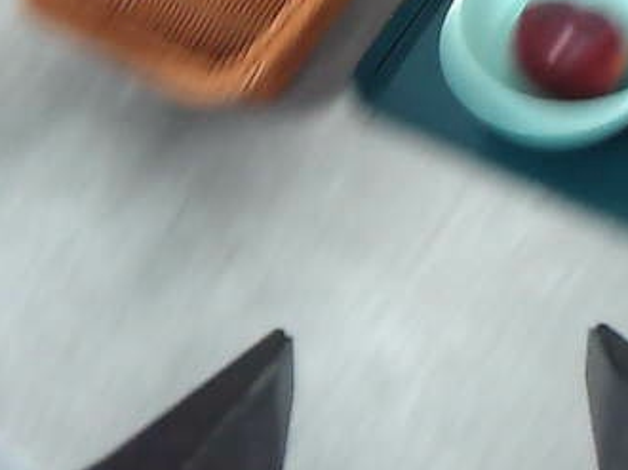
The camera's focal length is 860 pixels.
In photo terms, if a rope tied to the plum at (569,48) is pulled leftwards, does the plum at (569,48) move toward the centre or away from the centre? -> toward the centre
Which way should the camera turn, left or right, for the plum at (569,48) to leave the frame before whatever is at the centre of the current view does? -> left
